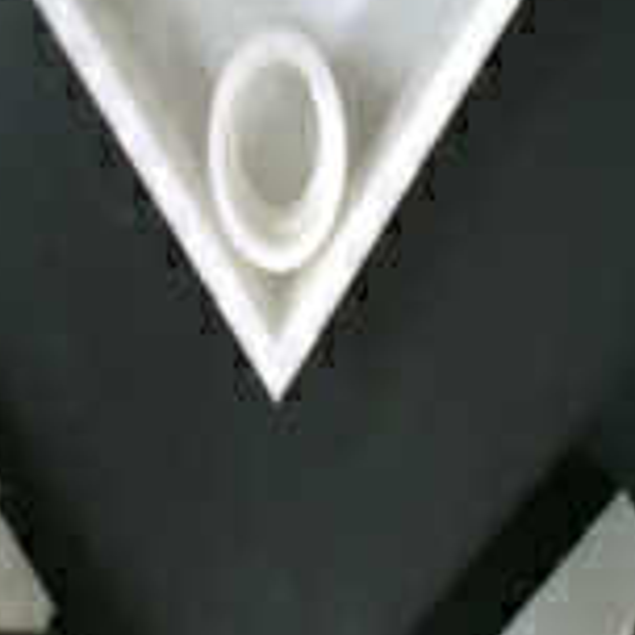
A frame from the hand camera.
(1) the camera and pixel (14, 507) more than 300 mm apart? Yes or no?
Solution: No.
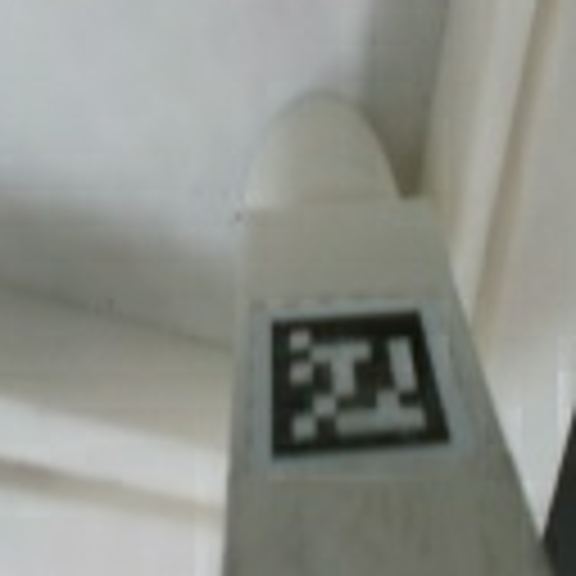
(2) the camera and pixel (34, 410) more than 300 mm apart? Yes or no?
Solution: No.
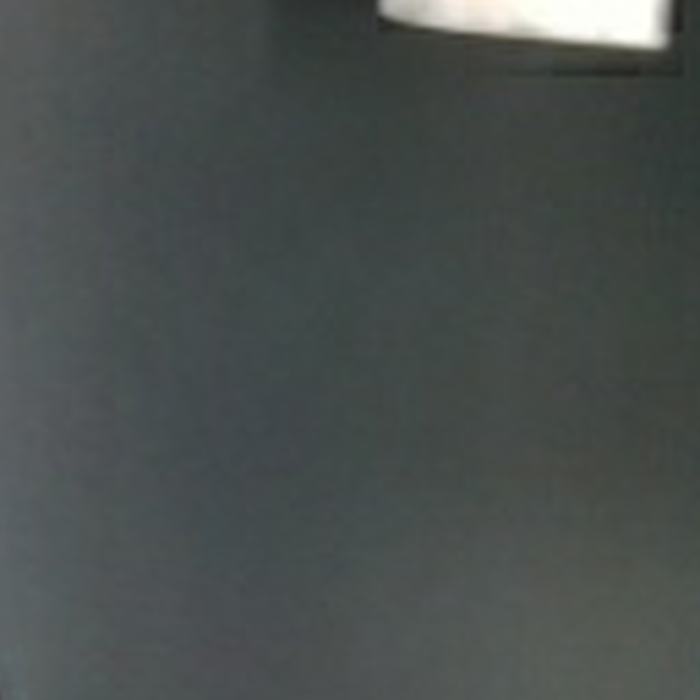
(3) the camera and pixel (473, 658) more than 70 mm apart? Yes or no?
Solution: Yes.
